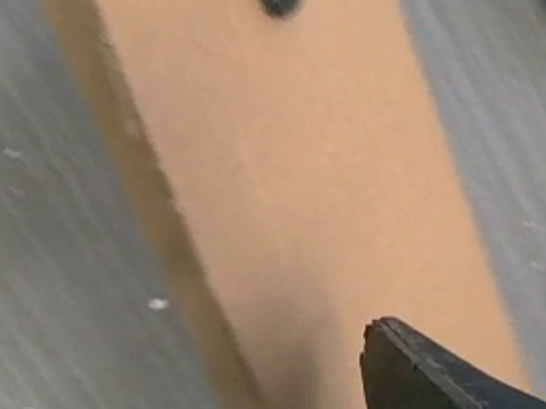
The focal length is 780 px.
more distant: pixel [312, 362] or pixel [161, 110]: Pixel [312, 362]
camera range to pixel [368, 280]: 183 mm
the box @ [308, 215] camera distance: 168 mm
